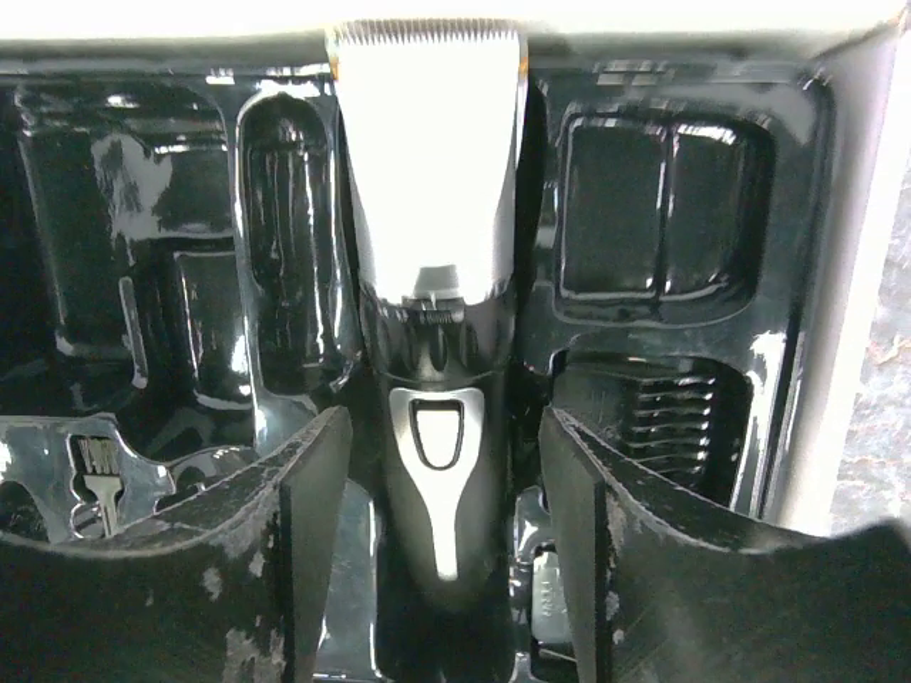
If the comb attachment near 666,414 is struck on the side facing away from the black-and-silver clipper near 434,285, which way does it get knocked from the camera's view, left or right? -> left
Always grabbing the rightmost remaining item in view, which of the comb attachment near 666,414 or the black-and-silver clipper near 434,285 gets picked second? -> the black-and-silver clipper
